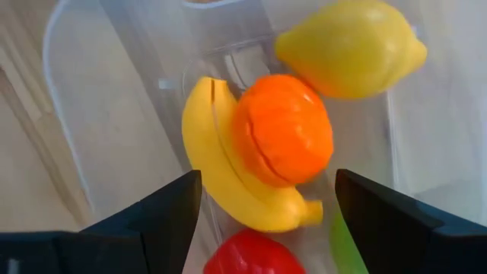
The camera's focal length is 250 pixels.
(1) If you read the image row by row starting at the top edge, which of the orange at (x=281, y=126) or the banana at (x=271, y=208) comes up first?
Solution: the orange
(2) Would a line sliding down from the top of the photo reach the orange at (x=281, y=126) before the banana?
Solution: yes
